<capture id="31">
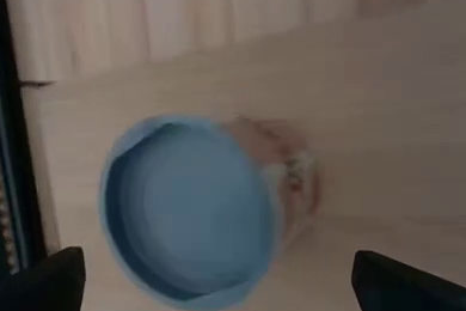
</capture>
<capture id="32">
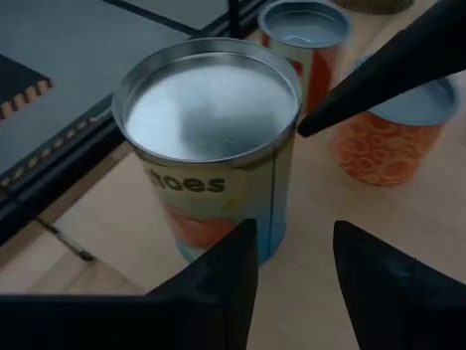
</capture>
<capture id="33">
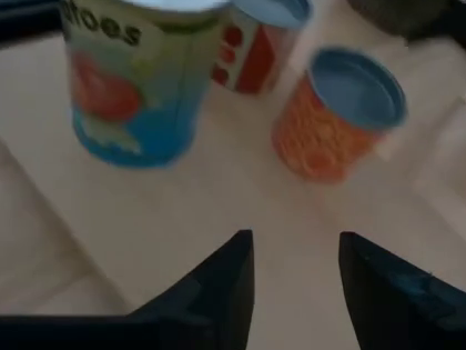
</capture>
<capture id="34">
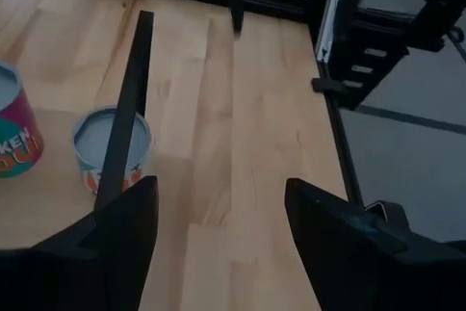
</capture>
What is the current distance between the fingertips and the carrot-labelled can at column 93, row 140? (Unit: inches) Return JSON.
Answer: {"estimate_in": 7.3}
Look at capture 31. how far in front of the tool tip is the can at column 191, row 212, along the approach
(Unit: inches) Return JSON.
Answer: {"estimate_in": 0.6}
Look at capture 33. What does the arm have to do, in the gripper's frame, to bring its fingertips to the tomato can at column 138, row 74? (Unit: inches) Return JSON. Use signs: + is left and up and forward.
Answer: {"left_in": 2.4, "up_in": 1.9, "forward_in": 1.9}
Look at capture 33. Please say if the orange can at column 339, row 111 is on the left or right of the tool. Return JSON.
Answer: {"estimate": "right"}
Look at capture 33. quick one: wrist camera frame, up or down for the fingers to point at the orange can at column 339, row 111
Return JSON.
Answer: {"estimate": "up"}
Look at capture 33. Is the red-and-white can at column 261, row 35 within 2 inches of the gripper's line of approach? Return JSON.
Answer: {"estimate": false}
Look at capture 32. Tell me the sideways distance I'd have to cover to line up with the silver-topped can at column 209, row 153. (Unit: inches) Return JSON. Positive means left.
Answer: {"left_in": 1.2}
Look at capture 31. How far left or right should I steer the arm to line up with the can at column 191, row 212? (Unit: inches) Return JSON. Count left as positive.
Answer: {"left_in": 0.4}
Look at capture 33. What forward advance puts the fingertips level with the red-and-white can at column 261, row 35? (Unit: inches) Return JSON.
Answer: {"estimate_in": 5.3}
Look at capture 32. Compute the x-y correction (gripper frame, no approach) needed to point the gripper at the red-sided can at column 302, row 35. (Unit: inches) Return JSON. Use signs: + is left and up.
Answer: {"left_in": -0.4, "up_in": 2.9}
